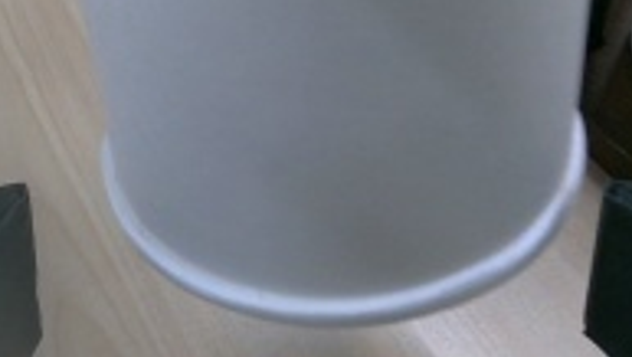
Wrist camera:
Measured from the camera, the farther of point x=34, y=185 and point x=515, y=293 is point x=34, y=185.
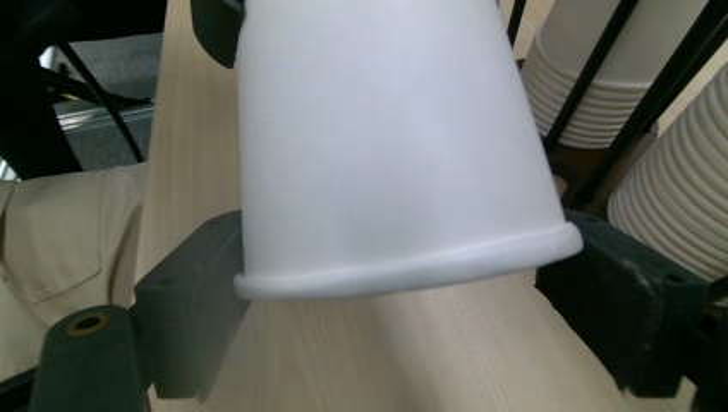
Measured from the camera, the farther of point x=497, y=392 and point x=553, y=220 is point x=497, y=392.
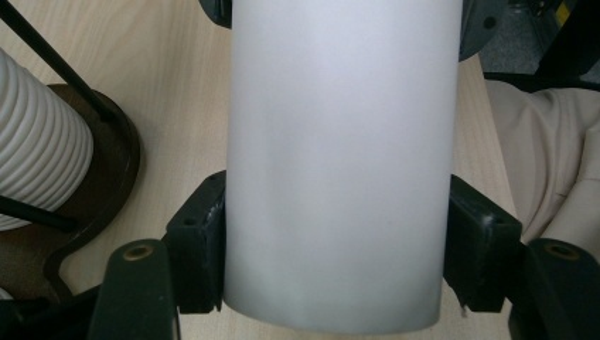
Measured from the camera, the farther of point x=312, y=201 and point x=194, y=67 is point x=194, y=67.
